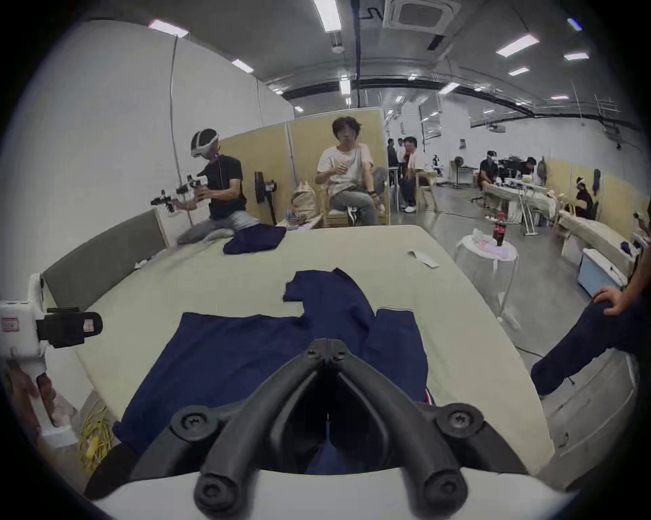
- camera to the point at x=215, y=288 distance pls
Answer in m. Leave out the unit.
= 0.641
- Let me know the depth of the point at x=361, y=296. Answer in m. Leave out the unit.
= 0.501
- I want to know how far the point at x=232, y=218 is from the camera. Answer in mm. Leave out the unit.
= 1369
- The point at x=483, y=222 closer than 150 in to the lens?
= Yes
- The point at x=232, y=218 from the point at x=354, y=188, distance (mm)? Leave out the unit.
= 1033
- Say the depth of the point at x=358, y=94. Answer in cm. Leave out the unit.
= 505.8
